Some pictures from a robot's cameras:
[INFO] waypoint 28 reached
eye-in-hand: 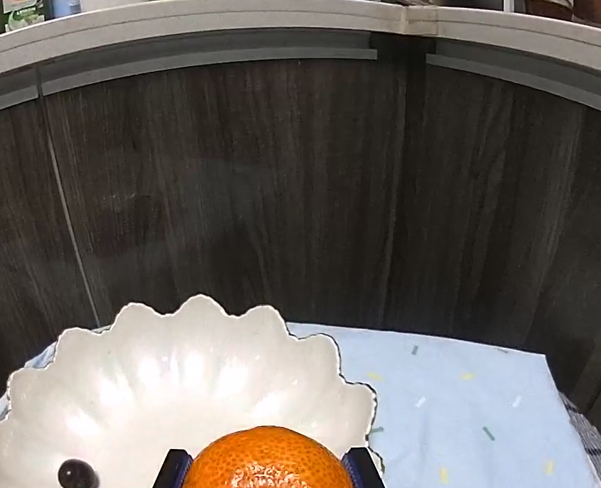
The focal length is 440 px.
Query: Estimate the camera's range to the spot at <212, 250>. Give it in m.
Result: It's about 0.534 m away.
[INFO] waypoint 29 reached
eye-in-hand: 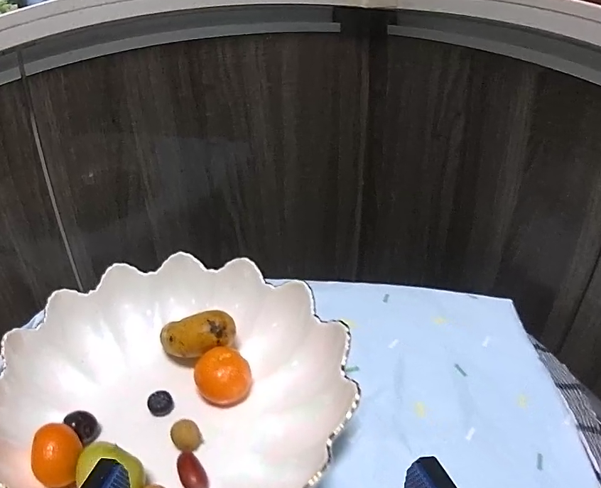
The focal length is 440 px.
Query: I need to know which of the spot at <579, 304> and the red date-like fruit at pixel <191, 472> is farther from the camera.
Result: The farther one is the spot at <579, 304>.
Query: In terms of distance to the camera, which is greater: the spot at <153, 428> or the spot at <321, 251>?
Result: It's the spot at <321, 251>.
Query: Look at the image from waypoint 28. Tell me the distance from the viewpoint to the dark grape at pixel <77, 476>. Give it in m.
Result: 0.249 m from the camera.
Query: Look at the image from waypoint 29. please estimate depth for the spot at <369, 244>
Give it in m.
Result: Roughly 0.720 m.
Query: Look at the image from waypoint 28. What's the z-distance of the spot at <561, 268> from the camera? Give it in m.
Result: Maybe 0.402 m.
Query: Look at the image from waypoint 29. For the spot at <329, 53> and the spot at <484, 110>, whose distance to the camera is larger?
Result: I'd go with the spot at <329, 53>.
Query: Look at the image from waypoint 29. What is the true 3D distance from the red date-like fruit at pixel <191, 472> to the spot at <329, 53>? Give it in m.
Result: I'd say 0.526 m.
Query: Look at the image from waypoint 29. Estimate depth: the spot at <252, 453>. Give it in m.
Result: Close to 0.287 m.
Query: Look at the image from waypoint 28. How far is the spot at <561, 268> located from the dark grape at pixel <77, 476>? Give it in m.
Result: That's roughly 0.483 m.
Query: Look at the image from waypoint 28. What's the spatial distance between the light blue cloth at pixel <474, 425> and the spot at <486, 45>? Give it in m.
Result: Roughly 0.386 m.
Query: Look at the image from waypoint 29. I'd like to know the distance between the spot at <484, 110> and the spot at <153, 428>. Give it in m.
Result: Straight line: 0.465 m.
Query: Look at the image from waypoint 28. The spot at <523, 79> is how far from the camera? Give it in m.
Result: I'd estimate 0.395 m.
